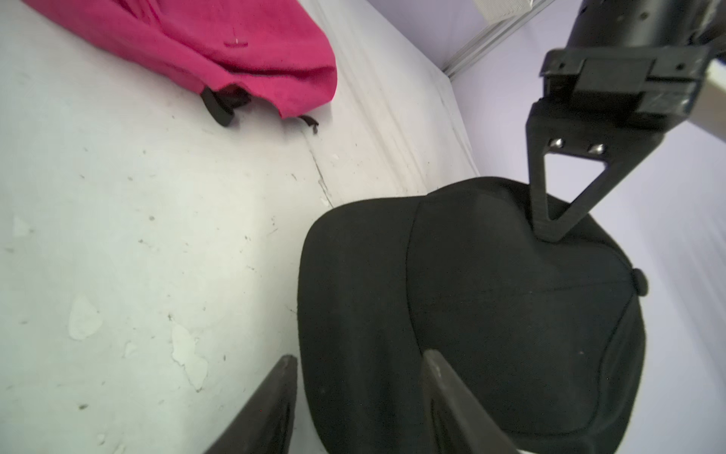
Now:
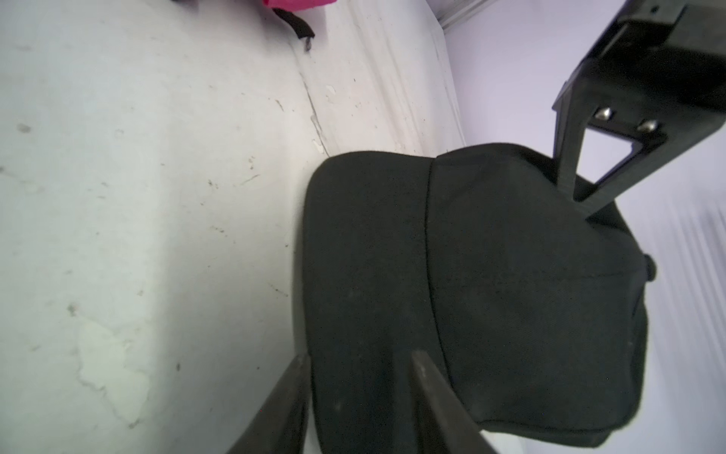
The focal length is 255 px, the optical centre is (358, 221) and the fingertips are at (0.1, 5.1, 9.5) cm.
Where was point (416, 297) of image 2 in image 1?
[396, 314]
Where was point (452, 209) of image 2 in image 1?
[427, 242]
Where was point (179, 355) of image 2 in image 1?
[225, 350]
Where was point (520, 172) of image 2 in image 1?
[488, 203]
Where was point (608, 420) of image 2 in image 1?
[572, 423]
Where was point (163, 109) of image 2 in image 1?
[218, 194]
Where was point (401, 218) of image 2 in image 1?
[382, 252]
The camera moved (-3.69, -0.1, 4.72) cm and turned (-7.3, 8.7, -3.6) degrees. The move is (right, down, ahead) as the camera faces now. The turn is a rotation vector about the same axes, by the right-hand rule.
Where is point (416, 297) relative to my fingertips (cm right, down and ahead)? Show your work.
Match in image 1: (396, 314)
Lens distortion: small
With the camera's turn undone = (396, 314) rotated by (7.3, -8.7, 3.6) degrees = (352, 279)
Parallax in x = 352 - 416 = -64 px
Pixels from centre = 352 - 358 = -6 px
Depth = (focal length * move right - pixels from centre * move ahead) / parallax = (255 * (-3.69) - (-6) * 4.72) / (-64) = (-940.95 - (-28.32)) / (-64) = -912.63 / (-64) = 14.3 cm
Right of the camera ~ 3.3 cm
Down from the camera ~ 4.0 cm
From the fingertips = (right, down, depth) - fingertips = (3.3, 4.0, 14.3) - (0.1, 5.1, 9.5) = (3.2, -1.1, 4.8) cm
Is that point where the fingertips would close? no
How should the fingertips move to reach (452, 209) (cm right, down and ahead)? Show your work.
Match in image 1: (427, 242)
Lens distortion: small
With the camera's turn undone = (427, 242) rotated by (7.3, -8.7, 3.6) degrees = (386, 212)
Parallax in x = 386 - 452 = -66 px
Pixels from centre = 386 - 358 = 28 px
Depth = (focal length * move right - pixels from centre * move ahead) / parallax = (255 * (-3.69) - 28 * 4.72) / (-66) = (-940.95 - 132.16) / (-66) = -1073.11 / (-66) = 16.3 cm
Right of the camera = (x - centre x) * depth / focal length = (452 - 358) * 16.3 / 255 = 6.0 cm
Down from the camera = (y - centre y) * depth / focal length = (209 - 221) * 16.3 / 255 = -0.8 cm
From the fingertips = (right, down, depth) - fingertips = (6.0, -0.8, 16.3) - (0.1, 5.1, 9.5) = (5.9, -5.9, 6.8) cm
Is that point where the fingertips would close? no
